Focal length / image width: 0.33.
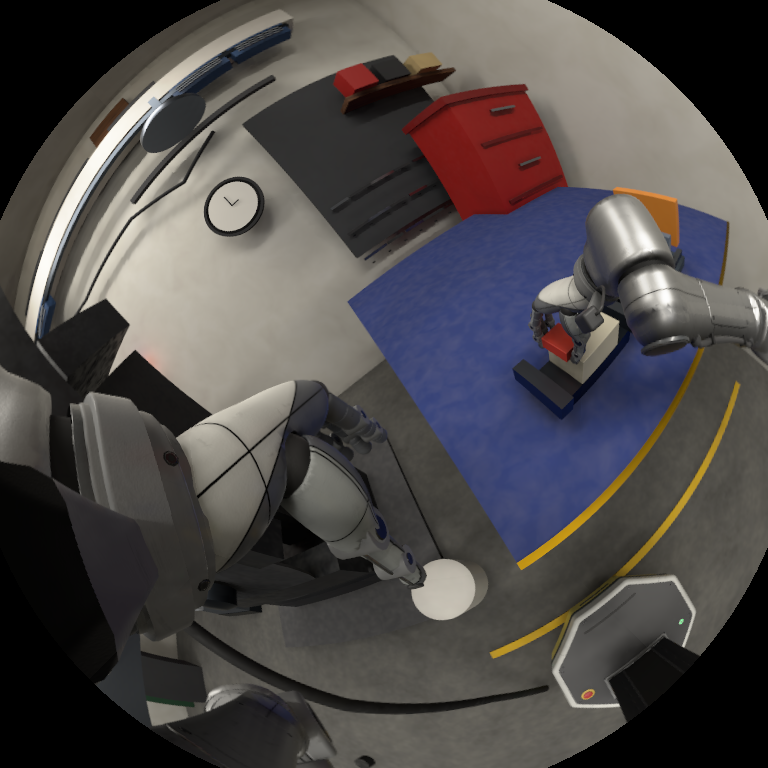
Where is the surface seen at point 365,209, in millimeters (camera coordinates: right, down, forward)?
(-129, -1221, 1465)

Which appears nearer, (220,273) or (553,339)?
(553,339)

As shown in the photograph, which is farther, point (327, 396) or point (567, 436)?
point (567, 436)

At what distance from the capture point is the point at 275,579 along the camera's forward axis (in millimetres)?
633

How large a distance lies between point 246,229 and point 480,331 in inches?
63.93

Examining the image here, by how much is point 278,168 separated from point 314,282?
3.249ft

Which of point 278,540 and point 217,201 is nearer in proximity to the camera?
point 278,540

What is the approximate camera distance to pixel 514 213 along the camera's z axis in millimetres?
1024

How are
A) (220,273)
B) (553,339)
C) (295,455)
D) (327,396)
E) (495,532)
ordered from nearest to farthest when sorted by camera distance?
(295,455) < (327,396) < (553,339) < (495,532) < (220,273)

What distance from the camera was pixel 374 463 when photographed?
1.63 meters

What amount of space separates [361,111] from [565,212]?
150.8cm

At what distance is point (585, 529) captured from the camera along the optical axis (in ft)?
2.37

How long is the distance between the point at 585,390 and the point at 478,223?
124.1 cm

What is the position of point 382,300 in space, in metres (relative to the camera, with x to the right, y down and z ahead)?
(-0.007, -0.394, 1.142)

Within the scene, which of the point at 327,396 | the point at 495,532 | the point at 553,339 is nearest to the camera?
the point at 327,396

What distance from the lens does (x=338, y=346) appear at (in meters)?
2.19

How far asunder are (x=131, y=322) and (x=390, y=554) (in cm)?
265.4

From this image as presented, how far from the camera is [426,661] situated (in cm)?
65.7

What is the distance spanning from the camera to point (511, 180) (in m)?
0.94

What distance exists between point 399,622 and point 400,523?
0.57 m

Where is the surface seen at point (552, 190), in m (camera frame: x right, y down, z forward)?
(1.063, -1.221, 0.994)

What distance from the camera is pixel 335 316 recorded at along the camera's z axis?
203.5 centimetres

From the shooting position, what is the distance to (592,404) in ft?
1.15
